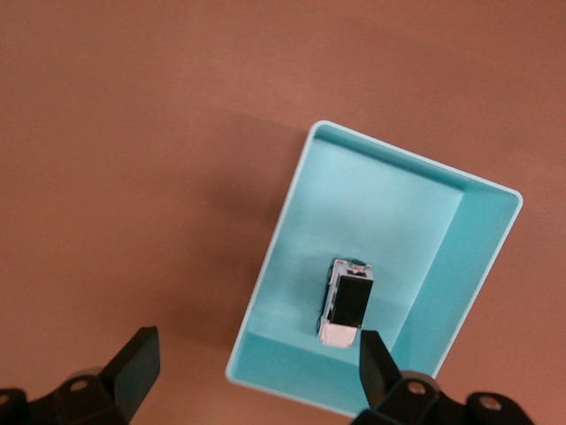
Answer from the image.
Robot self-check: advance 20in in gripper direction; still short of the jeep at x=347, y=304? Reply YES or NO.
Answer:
NO.
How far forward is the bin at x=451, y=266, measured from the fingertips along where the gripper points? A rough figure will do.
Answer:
Something like 10in.
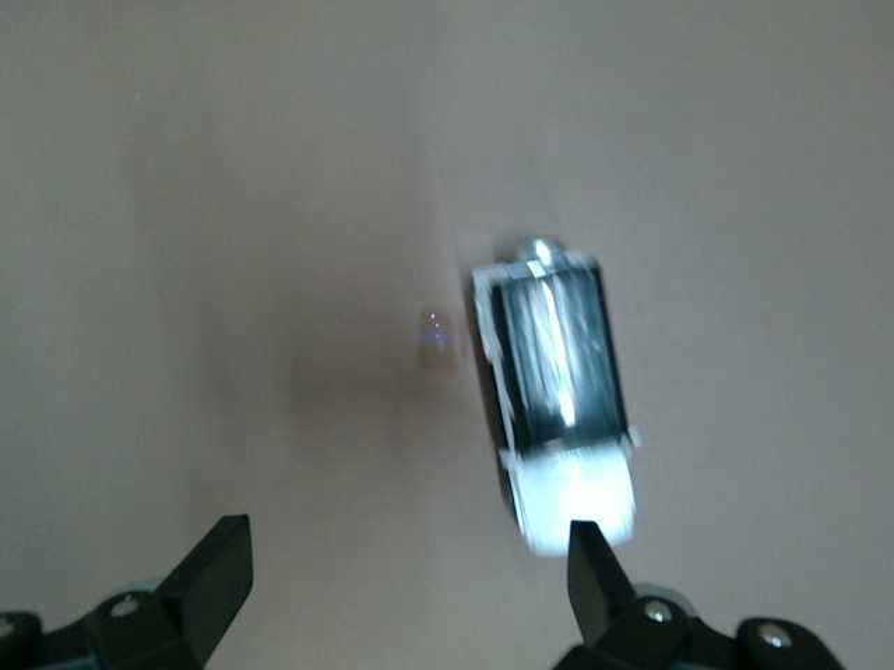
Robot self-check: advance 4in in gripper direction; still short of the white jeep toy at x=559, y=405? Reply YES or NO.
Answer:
NO.
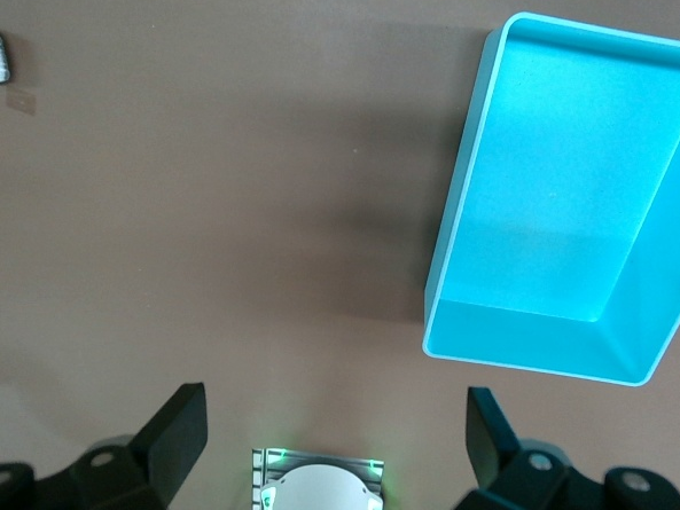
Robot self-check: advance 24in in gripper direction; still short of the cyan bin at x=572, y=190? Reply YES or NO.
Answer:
NO.
